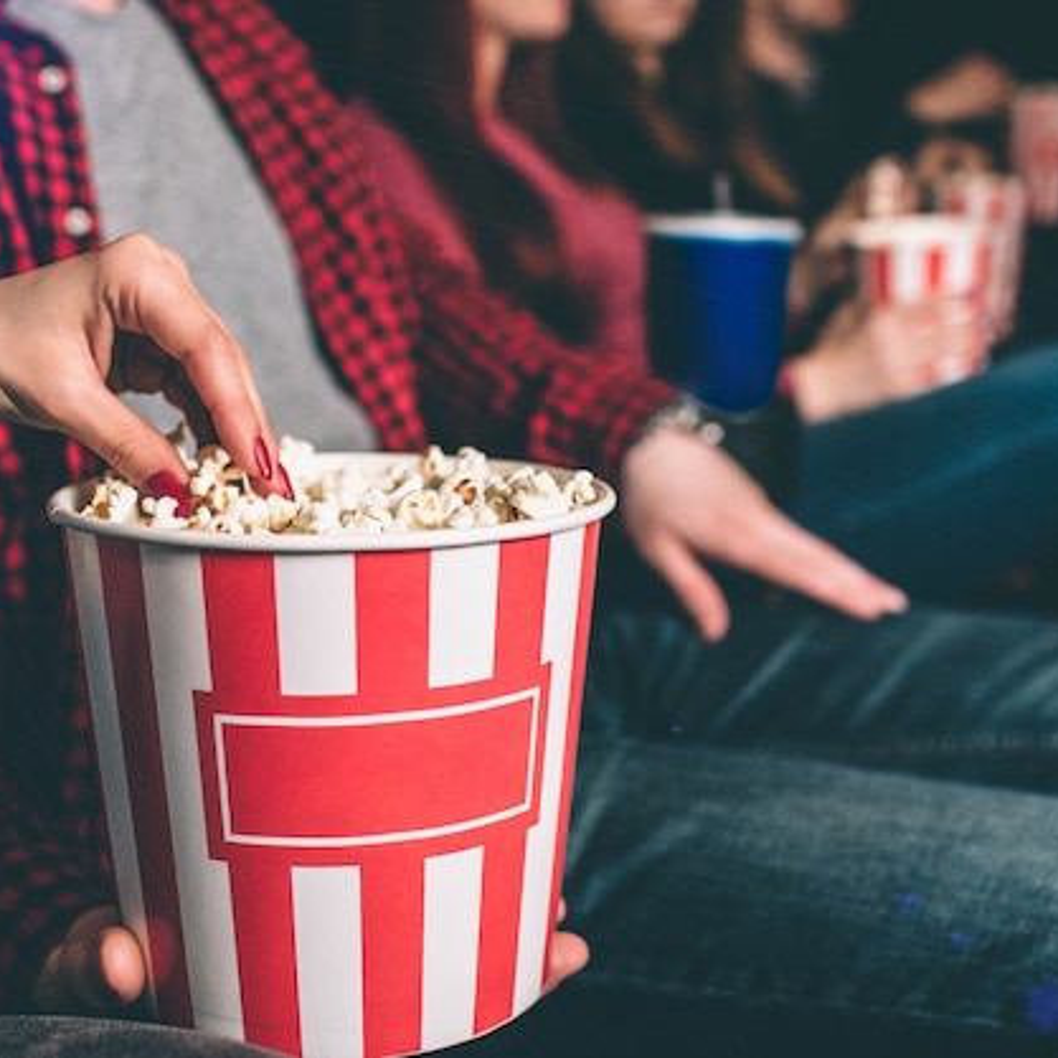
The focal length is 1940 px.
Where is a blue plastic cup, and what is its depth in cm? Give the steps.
Position in the image: (719, 303)
Edge pixels: (716, 214), (724, 409)
Span in the image = √((724 − 716)² + (409 − 214)²) = 195 px
Actual span ≈ 13.4 cm
Distance from the camera = focal length × actual span ÷ span in the image = 1940 × 13.4 ÷ 195 = 133.3 cm
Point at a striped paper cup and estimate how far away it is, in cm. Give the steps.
Position in the image: (1003, 234)
Edge pixels: (980, 173), (1011, 331)
Span in the image = √((1011 − 980)² + (331 − 173)²) = 161 px
Actual span ≈ 14.3 cm
Distance from the camera = focal length × actual span ÷ span in the image = 1940 × 14.3 ÷ 161 = 172.3 cm
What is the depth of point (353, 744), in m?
0.75
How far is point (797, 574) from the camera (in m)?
1.10
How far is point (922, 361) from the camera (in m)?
1.41
